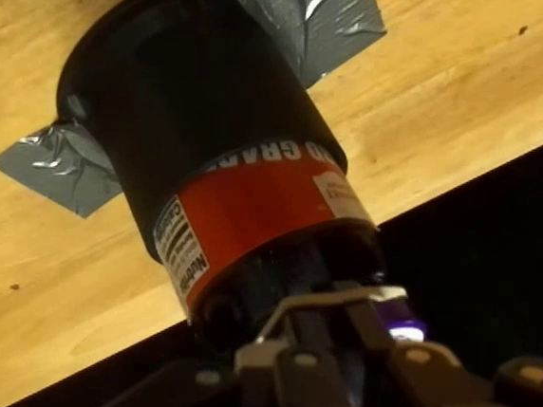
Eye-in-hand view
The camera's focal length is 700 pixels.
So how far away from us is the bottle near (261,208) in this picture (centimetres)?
It's about 21.5 centimetres away.
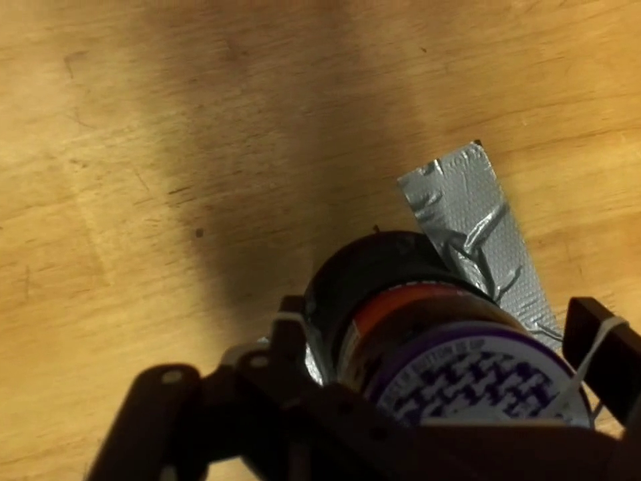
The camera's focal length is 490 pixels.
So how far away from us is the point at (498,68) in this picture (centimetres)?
It's about 24.6 centimetres away.
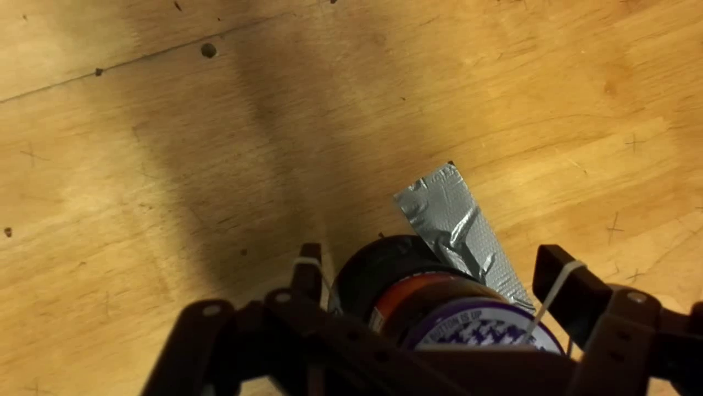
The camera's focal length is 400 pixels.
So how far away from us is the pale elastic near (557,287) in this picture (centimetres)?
It's about 14.3 centimetres away.
